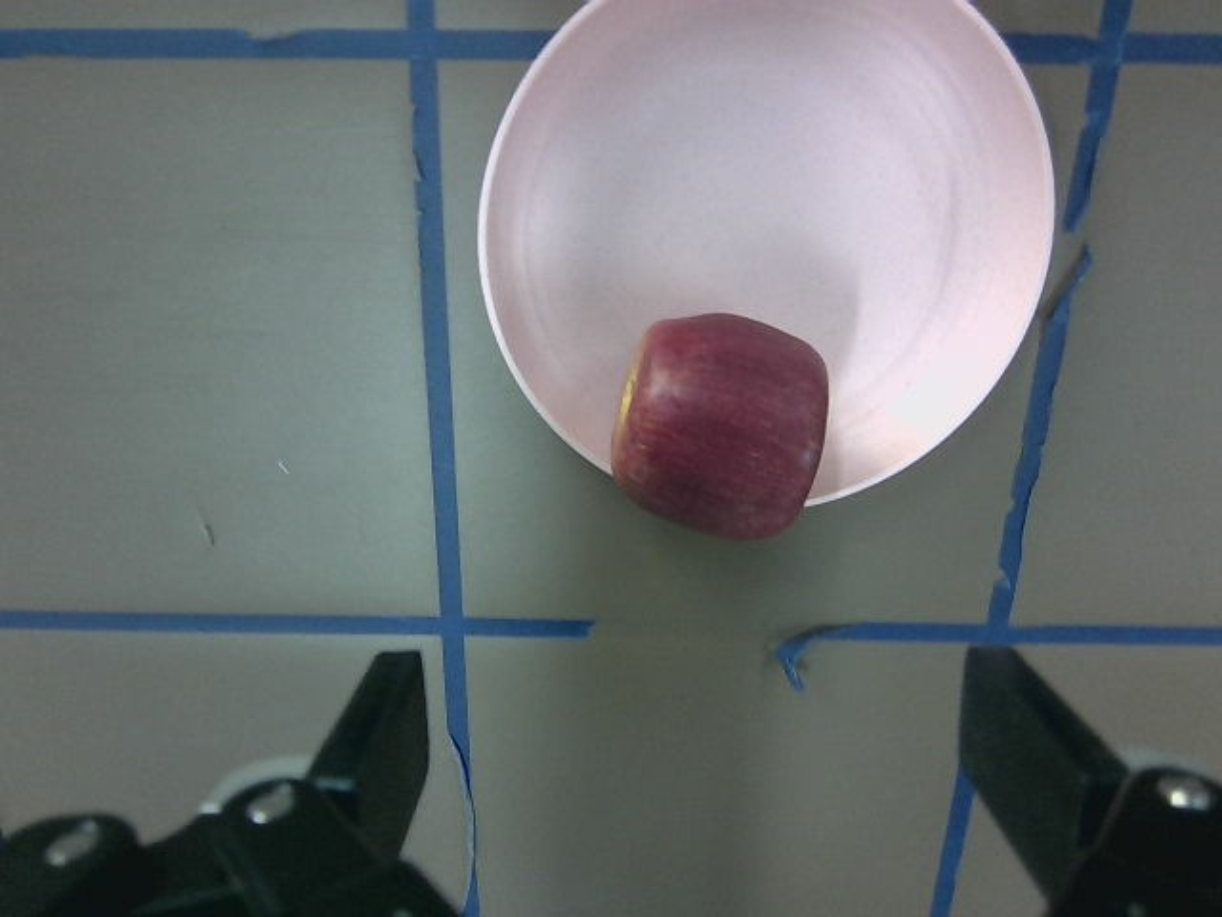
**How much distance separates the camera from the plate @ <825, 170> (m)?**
Its depth is about 0.319 m.

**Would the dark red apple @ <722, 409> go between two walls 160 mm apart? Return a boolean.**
True

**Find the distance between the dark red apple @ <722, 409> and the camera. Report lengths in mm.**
Looks like 277 mm.

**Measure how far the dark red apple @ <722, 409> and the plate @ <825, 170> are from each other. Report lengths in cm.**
Somewhere around 10.6 cm.

